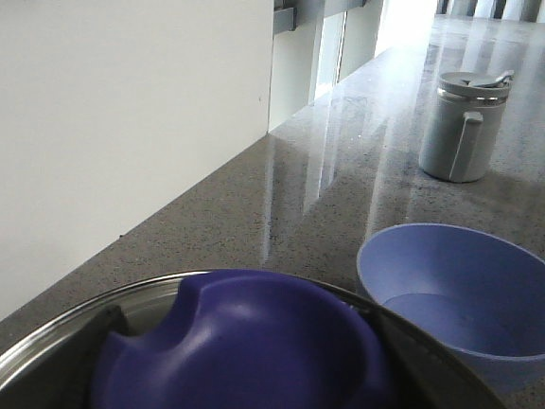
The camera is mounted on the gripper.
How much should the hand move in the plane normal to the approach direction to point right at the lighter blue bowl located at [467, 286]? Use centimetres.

20 centimetres to the right and 13 centimetres down

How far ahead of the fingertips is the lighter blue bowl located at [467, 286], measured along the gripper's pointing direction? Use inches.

About 10 inches

